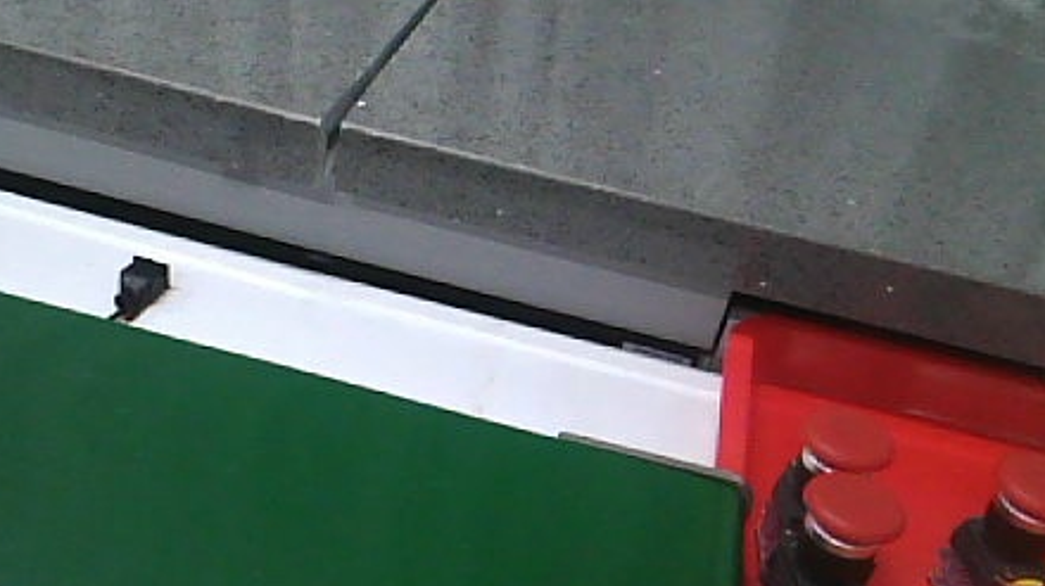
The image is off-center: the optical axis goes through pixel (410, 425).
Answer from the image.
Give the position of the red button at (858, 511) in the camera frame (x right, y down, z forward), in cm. 16.9, 3.2, 44.2
